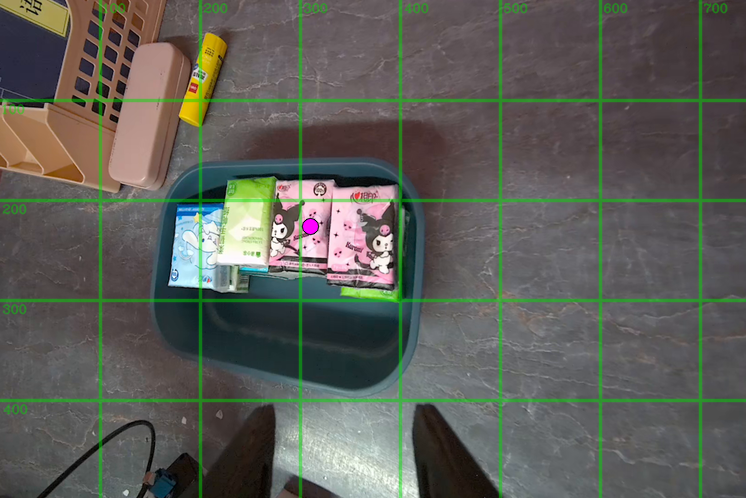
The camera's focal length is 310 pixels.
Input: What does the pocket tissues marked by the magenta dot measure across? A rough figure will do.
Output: It's about 5 cm across.
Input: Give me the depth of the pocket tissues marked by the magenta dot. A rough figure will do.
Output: I'd say 25 cm.
